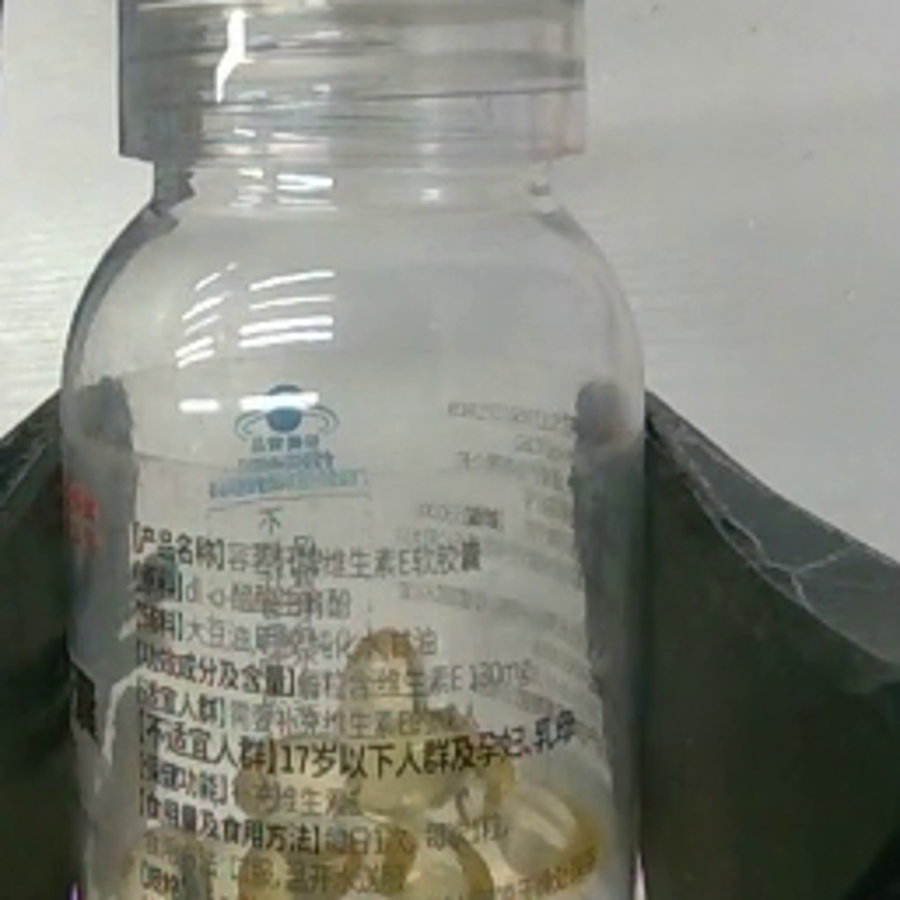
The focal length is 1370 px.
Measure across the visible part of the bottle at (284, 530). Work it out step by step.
True size ≈ 4.6 cm
Opposite edges: (68, 530), (639, 530)
Apparent size = 639 - 68 = 571 px
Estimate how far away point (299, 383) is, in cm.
9.7
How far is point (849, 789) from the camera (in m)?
0.07
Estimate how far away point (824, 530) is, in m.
0.10
